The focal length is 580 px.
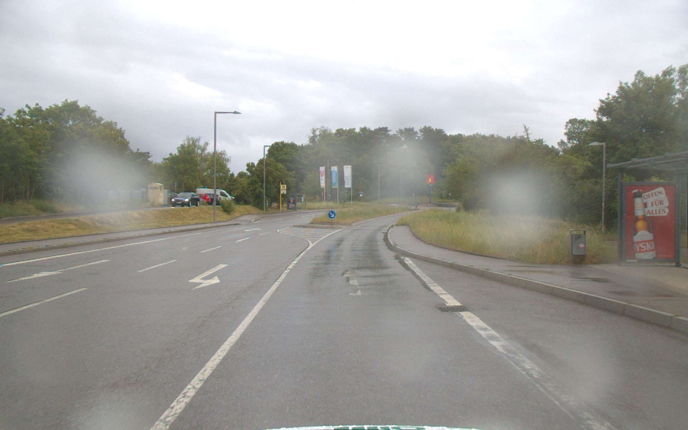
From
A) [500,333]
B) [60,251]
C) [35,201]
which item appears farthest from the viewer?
[35,201]

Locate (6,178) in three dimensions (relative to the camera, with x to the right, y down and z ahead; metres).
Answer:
(-21.85, -1.99, 36.87)

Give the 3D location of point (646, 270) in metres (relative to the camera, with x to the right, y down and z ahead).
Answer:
(6.60, 1.25, 12.86)

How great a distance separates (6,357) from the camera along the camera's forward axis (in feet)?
19.3

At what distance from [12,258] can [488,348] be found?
14.2 m

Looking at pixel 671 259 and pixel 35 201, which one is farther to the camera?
pixel 35 201

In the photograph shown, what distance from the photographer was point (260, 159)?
7712 cm

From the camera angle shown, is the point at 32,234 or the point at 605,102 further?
the point at 605,102

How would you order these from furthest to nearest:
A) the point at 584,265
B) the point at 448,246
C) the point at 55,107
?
1. the point at 55,107
2. the point at 448,246
3. the point at 584,265

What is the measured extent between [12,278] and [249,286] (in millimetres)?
4843

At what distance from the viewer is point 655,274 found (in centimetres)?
1206

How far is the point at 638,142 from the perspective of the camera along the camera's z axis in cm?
3055

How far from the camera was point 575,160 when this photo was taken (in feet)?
193

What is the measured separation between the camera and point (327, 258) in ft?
141

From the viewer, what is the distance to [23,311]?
834 centimetres

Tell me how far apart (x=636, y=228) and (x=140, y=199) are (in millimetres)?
48882

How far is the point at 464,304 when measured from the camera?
9.85 meters

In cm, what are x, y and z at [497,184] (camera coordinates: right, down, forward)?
(1300, -225, 5103)

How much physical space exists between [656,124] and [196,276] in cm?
2700

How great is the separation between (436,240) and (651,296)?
14.4 m

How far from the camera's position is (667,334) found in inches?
287

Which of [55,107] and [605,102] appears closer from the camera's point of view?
[605,102]

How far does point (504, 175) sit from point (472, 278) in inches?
1546
